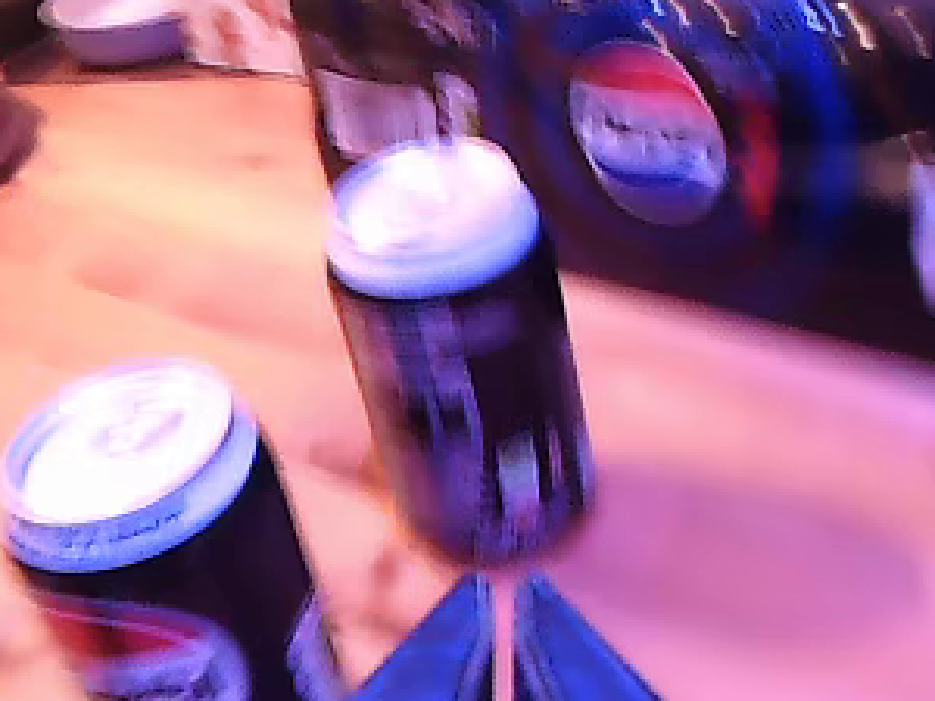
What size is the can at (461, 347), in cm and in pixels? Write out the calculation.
True span ≈ 12.5 cm
Edge pixels: (411, 144), (514, 555)
Span in the image = √((514 - 411)² + (555 - 144)²) = 424 px
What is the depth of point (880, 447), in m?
0.442
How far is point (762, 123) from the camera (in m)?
0.451
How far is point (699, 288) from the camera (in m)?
0.502
